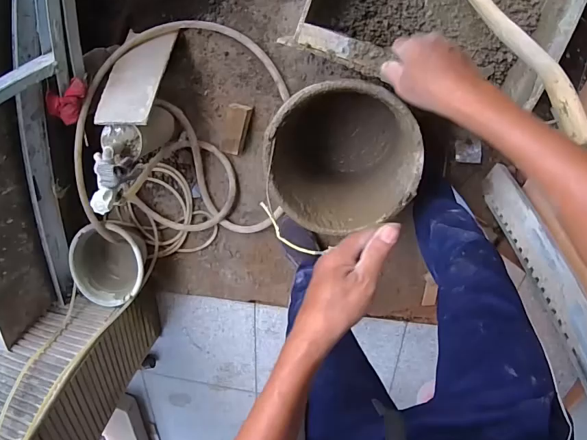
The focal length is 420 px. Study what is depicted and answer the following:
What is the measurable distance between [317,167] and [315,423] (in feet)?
2.31

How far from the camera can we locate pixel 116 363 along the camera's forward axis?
3.779 ft

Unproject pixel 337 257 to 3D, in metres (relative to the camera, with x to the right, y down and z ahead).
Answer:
(0.045, 0.038, 0.424)

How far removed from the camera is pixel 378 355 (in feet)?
4.44

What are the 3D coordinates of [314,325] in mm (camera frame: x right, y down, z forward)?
(20, 101, 396)

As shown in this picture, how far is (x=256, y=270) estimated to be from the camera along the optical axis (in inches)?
50.72

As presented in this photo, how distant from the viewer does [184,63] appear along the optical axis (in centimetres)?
106.3

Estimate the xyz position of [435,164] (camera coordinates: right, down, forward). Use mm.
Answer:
(348, -143, 1000)

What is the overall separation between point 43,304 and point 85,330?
0.20 meters

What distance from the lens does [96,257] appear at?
1264 mm

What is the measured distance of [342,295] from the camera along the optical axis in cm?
39.5

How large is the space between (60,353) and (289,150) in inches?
31.92

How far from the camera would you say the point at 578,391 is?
71.7 cm

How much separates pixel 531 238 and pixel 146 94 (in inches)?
37.50

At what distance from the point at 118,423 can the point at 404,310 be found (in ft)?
4.39

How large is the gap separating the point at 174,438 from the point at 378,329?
1.20 m

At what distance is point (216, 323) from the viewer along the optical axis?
4.645 feet

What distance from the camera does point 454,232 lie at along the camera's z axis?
761 mm
